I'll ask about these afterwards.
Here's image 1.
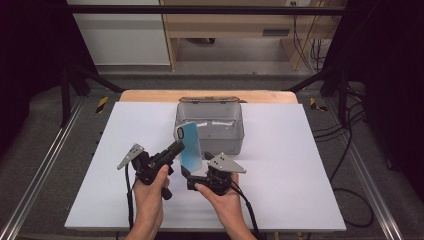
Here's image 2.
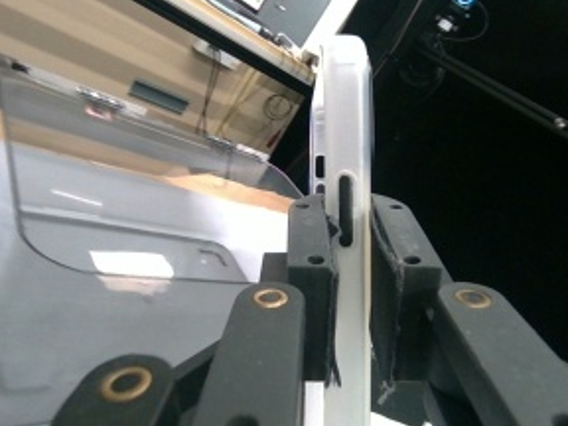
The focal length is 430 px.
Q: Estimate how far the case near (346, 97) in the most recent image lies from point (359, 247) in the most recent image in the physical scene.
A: 3.2 centimeters
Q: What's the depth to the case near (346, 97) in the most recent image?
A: 8.8 centimeters
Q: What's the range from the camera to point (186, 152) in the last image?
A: 35.2 centimeters
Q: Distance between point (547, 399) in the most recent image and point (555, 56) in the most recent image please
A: 137.1 centimeters
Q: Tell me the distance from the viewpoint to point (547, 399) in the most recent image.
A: 4.6 centimeters
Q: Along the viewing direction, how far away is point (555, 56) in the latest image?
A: 112.6 centimeters
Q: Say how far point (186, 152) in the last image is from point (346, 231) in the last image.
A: 28.0 centimeters
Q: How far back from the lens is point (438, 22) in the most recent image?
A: 135.9 centimeters
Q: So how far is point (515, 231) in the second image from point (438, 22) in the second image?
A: 71.2 centimeters
